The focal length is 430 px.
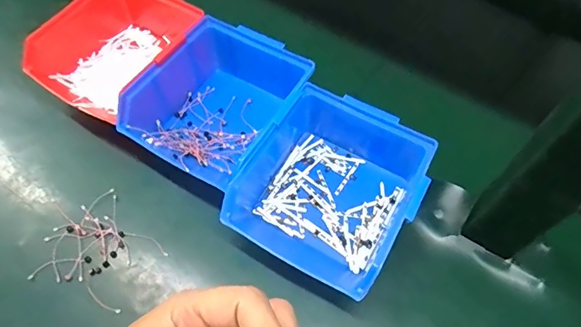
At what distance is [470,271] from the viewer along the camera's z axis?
1.150 ft

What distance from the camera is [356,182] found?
0.384 metres

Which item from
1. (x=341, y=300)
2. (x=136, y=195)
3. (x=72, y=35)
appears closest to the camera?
(x=341, y=300)

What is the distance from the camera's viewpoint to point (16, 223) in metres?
0.361

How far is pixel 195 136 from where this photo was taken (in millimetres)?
400

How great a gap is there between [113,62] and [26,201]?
0.157 meters

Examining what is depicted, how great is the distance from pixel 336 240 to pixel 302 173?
6.8cm

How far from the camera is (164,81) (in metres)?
0.389

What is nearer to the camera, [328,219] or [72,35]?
[328,219]

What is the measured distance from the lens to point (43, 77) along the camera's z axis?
411 mm

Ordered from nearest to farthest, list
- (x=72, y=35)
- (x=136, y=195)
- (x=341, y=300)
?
(x=341, y=300) → (x=136, y=195) → (x=72, y=35)

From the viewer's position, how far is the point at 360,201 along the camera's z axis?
0.374 meters

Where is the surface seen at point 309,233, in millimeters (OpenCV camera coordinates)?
(16, 59, 360)

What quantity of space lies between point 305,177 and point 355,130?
0.222 feet

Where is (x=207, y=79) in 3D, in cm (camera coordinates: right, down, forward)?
(-8.4, -8.5, 43.4)

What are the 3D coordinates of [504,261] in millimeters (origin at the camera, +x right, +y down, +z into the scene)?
(175, 79, 349)

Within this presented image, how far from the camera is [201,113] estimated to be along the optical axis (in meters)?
0.417

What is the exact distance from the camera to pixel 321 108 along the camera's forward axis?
0.403m

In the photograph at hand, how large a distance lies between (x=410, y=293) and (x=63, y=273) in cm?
27.9

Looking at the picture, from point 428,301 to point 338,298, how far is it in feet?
0.236

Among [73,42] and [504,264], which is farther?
[73,42]

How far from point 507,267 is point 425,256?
2.57 inches

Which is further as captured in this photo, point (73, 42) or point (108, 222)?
point (73, 42)
